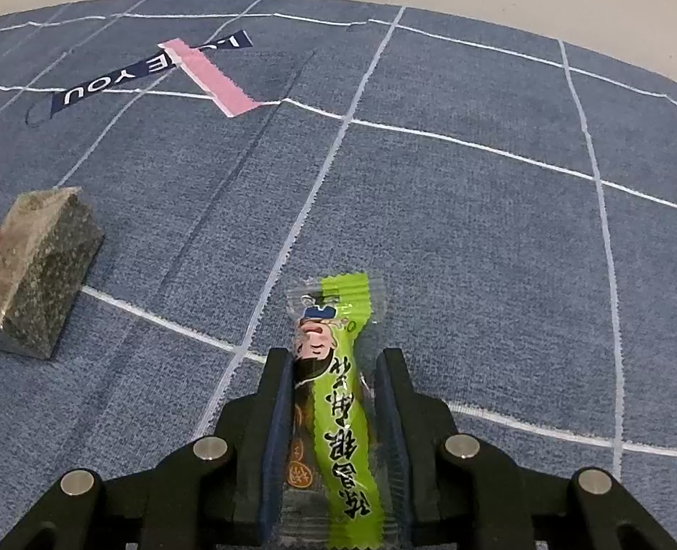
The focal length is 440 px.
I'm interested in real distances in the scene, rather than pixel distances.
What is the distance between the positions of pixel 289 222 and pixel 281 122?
0.217 ft

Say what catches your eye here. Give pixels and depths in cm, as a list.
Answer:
- blue checked cloth (553,267): 15.4 cm
- green-wrapped stick snack (341,411): 10.3 cm
- grey speckled block (32,267): 11.9 cm

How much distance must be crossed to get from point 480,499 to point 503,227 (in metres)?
0.124

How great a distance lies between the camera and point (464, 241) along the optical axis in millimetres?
161

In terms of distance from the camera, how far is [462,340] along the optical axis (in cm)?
13.7

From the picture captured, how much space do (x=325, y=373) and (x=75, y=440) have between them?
83mm

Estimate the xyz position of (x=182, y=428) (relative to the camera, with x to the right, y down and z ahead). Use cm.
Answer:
(-4.5, 4.5, 11.9)

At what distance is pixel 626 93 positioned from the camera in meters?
0.238

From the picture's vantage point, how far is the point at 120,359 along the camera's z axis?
0.131 m

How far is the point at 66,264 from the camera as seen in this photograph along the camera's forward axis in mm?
137

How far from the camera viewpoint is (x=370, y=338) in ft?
0.452

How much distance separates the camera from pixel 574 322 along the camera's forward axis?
0.459ft

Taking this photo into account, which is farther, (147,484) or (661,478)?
(661,478)

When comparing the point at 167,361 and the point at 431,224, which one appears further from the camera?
the point at 431,224

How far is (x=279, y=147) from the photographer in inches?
7.59

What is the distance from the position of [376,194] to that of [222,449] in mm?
125

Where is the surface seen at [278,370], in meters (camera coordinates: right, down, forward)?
(-0.014, 0.023, 0.103)
